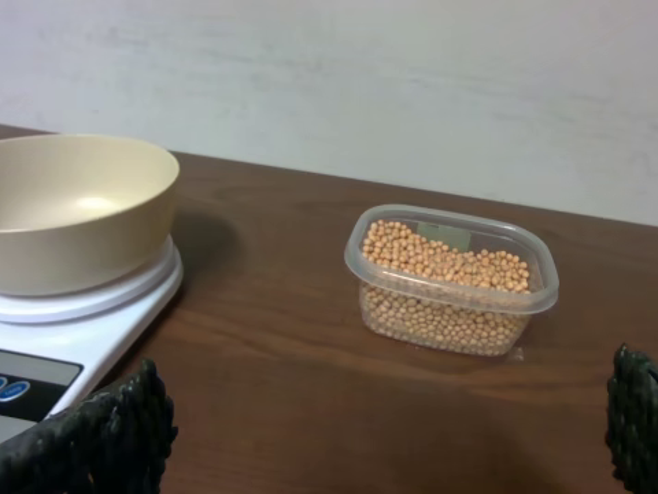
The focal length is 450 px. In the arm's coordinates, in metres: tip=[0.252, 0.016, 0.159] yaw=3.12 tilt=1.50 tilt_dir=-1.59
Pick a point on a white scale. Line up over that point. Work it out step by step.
White scale: at (34, 347)
Spot straight below the gripper: below the image
Offset right in the image ≈ -0.206 m
Offset up in the image ≈ 0.145 m
Image right, in the arm's axes = (cos(yaw), sin(yaw)) = (cos(3.12), sin(3.12)) = (-1.000, 0.022)
Image up, in the arm's axes = (-sin(yaw), cos(yaw)) = (-0.022, -1.000)
Move = offset right * image right + offset up * image up = -0.206 * (-1.000, 0.022) + 0.145 * (-0.022, -1.000) = (0.203, -0.150) m
New position = tip + move = (0.252, 0.016) + (0.203, -0.150) = (0.455, -0.134) m
Distance to move = sqrt(0.203^2 + (-0.150)^2) = 0.252 m
Lined up already (within 0.02 m)? 0.252 >= 0.02, so no
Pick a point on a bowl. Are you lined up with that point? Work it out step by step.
Bowl: at (59, 199)
Spot straight below the gripper: below the image
Offset right in the image ≈ -0.264 m
Offset up in the image ≈ 0.273 m
Image right, in the arm's axes = (cos(yaw), sin(yaw)) = (cos(3.12), sin(3.12)) = (-1.000, 0.022)
Image up, in the arm's axes = (-sin(yaw), cos(yaw)) = (-0.022, -1.000)
Move = offset right * image right + offset up * image up = -0.264 * (-1.000, 0.022) + 0.273 * (-0.022, -1.000) = (0.258, -0.279) m
New position = tip + move = (0.252, 0.016) + (0.258, -0.279) = (0.510, -0.263) m
Distance to move = sqrt(0.258^2 + (-0.279)^2) = 0.380 m
Lined up (within 0.02 m)? 0.380 >= 0.02, so no
